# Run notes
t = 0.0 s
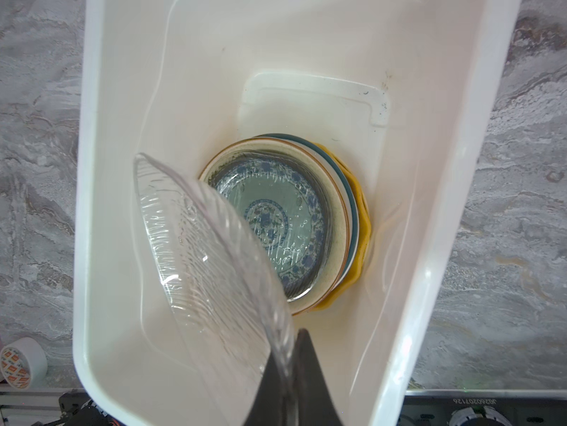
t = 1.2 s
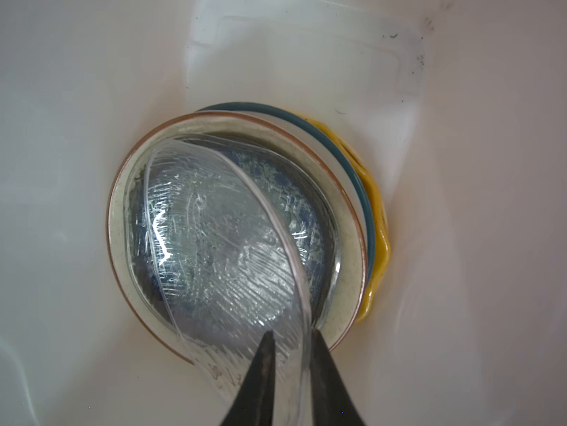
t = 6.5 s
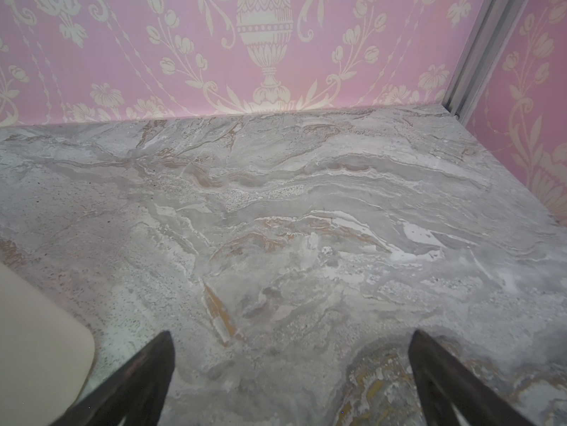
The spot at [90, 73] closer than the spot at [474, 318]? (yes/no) No
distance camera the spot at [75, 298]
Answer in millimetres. 198
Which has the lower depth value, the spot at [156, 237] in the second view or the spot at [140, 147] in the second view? spot at [140, 147] in the second view
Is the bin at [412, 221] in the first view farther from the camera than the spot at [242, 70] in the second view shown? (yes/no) No
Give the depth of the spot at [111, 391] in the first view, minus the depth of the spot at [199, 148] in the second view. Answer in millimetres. 50
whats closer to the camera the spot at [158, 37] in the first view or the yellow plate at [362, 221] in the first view spot at [158, 37] in the first view
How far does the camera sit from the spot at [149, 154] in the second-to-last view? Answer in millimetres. 145
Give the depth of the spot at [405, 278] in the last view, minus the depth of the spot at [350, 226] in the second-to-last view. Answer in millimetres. 56
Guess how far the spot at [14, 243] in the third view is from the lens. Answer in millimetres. 240
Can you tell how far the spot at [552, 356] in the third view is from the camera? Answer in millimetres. 154
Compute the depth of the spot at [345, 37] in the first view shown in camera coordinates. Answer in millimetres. 201
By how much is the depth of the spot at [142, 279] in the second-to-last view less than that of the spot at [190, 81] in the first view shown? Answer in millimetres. 50
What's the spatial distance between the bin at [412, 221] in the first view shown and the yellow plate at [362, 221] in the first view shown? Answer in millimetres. 111
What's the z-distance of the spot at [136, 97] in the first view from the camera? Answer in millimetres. 181
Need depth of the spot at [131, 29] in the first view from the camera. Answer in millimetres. 166
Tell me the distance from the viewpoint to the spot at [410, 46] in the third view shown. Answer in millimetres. 364
